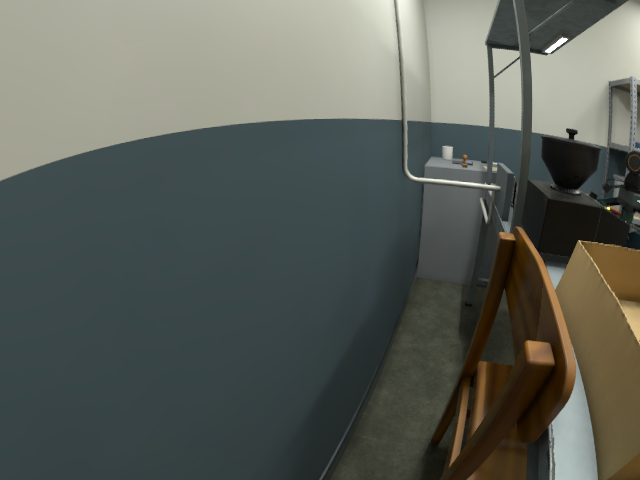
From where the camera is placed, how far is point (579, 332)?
0.953 ft

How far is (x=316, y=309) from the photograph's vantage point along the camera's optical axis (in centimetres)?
47.5

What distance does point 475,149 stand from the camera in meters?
1.966

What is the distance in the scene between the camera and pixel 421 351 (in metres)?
1.281

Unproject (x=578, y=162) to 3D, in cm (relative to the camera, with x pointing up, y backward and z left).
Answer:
(17.7, -44.6, -59.1)

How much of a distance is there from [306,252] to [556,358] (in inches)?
13.99

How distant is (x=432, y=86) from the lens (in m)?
1.921

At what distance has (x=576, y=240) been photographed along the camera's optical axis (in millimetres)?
473

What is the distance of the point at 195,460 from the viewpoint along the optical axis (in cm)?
23.2

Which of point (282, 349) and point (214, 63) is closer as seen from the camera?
point (214, 63)

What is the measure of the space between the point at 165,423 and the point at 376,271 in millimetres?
707

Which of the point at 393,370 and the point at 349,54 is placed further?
the point at 393,370

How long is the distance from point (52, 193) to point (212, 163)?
141 mm

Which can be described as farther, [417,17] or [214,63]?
[417,17]

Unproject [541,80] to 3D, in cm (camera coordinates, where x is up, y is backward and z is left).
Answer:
(122.4, -148.1, -170.0)

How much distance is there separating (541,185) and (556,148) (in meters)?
0.132

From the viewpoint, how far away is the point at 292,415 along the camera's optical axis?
1.452 ft

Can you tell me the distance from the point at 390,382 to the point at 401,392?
0.242ft

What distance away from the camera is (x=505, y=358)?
1.130 m

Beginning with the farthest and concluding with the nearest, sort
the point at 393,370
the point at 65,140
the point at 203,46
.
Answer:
the point at 393,370, the point at 203,46, the point at 65,140

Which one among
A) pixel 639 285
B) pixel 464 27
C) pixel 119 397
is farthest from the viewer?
pixel 464 27

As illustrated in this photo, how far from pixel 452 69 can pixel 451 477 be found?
7.911 ft

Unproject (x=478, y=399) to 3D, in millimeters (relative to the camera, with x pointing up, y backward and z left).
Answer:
(-391, -549, -388)
